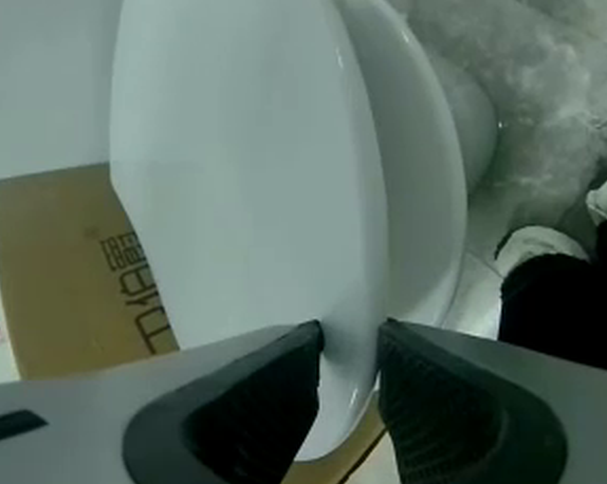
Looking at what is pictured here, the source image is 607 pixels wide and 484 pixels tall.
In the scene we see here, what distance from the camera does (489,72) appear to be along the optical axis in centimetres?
39.5

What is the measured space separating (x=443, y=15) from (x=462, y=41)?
5.9cm

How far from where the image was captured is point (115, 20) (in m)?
0.294

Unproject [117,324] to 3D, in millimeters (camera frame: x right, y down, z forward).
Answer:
(-294, 138, 489)

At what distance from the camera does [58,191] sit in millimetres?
605

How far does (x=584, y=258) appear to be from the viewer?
35.8cm

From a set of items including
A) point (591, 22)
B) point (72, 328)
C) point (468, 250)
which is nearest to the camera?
point (591, 22)

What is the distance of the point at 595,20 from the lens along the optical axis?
256mm

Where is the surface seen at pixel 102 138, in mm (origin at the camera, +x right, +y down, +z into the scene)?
(-293, -135, 411)

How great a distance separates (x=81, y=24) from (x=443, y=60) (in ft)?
1.697

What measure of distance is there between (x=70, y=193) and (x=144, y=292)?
0.296 metres

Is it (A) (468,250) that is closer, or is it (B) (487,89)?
(B) (487,89)

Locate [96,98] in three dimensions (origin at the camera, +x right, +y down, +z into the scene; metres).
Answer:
(-0.278, -0.173, 0.359)

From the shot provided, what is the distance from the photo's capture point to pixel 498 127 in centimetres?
41.7

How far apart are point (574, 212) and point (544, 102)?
0.571 feet

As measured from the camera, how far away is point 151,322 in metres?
0.511

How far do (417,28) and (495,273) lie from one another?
1.501 feet

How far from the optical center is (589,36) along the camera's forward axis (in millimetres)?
272

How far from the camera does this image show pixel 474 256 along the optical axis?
516 millimetres

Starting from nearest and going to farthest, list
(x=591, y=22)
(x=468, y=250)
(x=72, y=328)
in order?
(x=591, y=22) < (x=72, y=328) < (x=468, y=250)

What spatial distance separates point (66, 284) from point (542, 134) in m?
0.796

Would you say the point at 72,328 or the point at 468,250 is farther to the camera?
the point at 468,250
